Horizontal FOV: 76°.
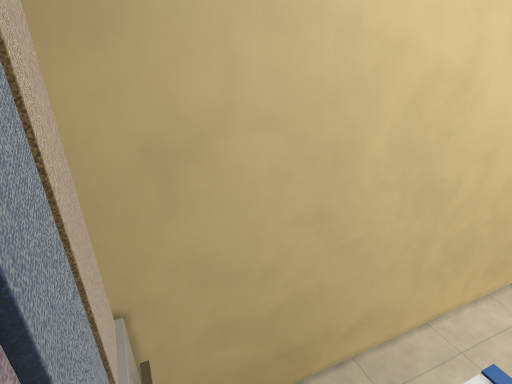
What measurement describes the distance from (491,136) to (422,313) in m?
1.141

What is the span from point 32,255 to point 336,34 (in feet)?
3.642

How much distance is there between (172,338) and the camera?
132.1 centimetres

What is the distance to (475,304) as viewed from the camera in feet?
7.478

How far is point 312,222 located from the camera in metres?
1.390

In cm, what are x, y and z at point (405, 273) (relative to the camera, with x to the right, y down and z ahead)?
(83.4, 45.5, 182.6)

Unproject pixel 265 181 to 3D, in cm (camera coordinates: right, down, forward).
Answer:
(3.5, -3.9, 121.4)

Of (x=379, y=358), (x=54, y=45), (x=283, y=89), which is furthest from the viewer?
(x=379, y=358)

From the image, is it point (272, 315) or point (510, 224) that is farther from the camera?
point (510, 224)

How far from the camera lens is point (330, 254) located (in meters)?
1.514

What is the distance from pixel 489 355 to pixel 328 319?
1060mm

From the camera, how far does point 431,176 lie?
159.5cm

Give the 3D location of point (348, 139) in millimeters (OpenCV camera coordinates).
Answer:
(367, -208, 1298)

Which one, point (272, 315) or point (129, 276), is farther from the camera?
point (272, 315)

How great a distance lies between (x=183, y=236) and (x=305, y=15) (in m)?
0.838

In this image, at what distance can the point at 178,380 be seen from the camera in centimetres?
142.6

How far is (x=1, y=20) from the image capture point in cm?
34.8

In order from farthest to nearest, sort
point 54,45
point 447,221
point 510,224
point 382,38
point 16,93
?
1. point 510,224
2. point 447,221
3. point 382,38
4. point 54,45
5. point 16,93

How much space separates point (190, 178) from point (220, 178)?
10.5cm

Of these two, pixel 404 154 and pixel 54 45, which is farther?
pixel 404 154

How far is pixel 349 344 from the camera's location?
187.1 centimetres

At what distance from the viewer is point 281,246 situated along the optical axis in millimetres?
1371

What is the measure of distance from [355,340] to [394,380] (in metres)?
0.275
